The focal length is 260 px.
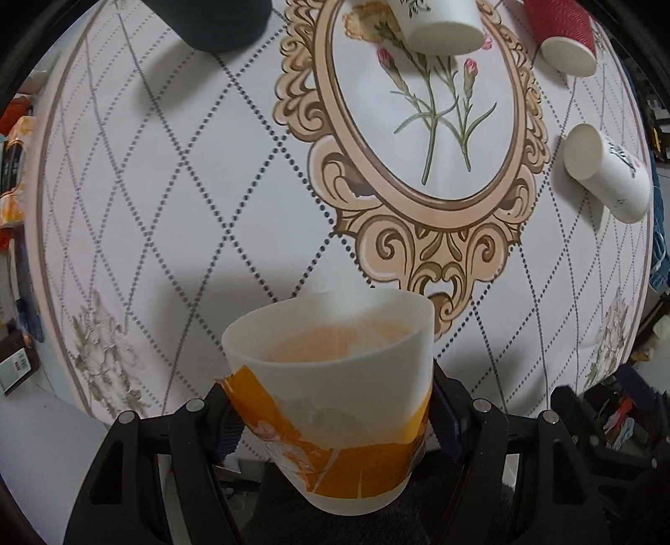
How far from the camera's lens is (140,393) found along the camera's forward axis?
188 millimetres

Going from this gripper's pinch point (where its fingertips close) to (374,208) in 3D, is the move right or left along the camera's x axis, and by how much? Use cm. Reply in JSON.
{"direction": "right", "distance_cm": 2.4}

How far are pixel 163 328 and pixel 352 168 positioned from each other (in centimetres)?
18.2

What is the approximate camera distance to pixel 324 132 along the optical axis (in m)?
0.138

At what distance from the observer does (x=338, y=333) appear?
12.4 centimetres

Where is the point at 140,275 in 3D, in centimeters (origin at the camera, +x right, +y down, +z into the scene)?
(-15.2, -0.8, 15.7)

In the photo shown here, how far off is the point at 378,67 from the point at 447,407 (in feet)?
0.634

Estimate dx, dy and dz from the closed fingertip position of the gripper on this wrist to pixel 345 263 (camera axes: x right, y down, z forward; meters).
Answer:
(0.006, -0.048, 0.030)

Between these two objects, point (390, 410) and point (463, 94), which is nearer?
point (390, 410)

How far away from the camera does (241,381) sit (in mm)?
69

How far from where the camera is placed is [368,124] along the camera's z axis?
0.137 meters

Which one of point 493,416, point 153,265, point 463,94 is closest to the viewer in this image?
point 493,416

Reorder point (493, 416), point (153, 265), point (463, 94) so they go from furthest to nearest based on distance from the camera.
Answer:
point (153, 265), point (463, 94), point (493, 416)

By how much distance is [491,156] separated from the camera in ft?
0.465

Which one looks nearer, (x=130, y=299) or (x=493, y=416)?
(x=493, y=416)

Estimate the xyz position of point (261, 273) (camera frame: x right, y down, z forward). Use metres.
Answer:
(-0.048, -0.008, 0.160)

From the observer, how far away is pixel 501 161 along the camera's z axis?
0.143 meters

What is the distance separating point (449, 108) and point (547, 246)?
5.31 inches

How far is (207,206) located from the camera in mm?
147

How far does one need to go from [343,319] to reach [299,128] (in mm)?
117

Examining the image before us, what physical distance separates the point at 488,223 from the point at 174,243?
221mm

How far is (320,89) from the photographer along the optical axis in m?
0.129

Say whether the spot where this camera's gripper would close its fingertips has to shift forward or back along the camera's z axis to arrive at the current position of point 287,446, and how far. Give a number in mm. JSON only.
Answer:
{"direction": "back", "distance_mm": 63}

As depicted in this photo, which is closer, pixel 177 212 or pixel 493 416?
pixel 493 416

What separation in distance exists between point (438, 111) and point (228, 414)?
201mm

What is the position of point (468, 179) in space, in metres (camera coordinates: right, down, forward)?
(0.089, -0.071, 0.147)

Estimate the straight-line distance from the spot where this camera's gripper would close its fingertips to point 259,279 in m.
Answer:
0.070
